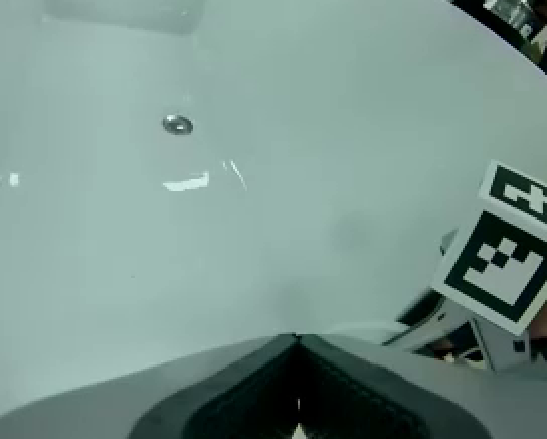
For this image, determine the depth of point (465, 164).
approximately 0.302 m

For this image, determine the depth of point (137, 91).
approximately 0.622 m

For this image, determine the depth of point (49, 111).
approximately 0.486 m

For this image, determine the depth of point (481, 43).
approximately 0.270 m

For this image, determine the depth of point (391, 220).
approximately 0.382 m

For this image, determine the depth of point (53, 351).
approximately 0.303 m

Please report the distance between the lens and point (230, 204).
approximately 0.547 m

